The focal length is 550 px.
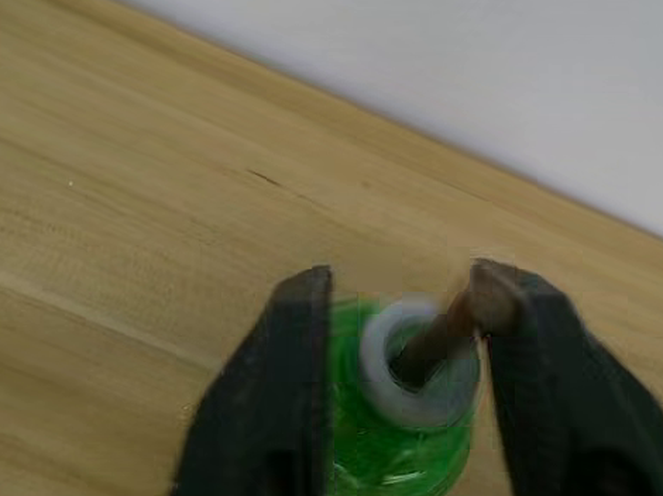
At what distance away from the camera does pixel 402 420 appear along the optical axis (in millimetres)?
95

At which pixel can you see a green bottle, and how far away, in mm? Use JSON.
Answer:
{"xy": [391, 457], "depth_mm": 103}

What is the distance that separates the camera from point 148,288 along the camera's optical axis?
0.548 ft

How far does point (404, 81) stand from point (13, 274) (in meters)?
0.17

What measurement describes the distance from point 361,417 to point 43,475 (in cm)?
8.5

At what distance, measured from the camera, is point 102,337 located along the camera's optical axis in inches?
6.13

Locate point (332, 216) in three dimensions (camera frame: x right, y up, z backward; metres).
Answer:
(0.000, 0.012, -0.203)

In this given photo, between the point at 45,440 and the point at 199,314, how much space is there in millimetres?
49

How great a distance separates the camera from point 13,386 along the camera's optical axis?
0.14m

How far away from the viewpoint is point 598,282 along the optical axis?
0.718 ft

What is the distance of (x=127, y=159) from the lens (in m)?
0.19

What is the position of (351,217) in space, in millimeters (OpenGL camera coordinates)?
(8, 11, -205)

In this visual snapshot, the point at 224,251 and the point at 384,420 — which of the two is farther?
the point at 224,251

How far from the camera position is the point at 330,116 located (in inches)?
9.01

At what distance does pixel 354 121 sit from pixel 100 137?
0.323ft

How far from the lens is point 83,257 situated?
16.7cm

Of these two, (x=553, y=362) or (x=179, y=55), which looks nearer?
(x=553, y=362)

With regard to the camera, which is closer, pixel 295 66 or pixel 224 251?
pixel 224 251
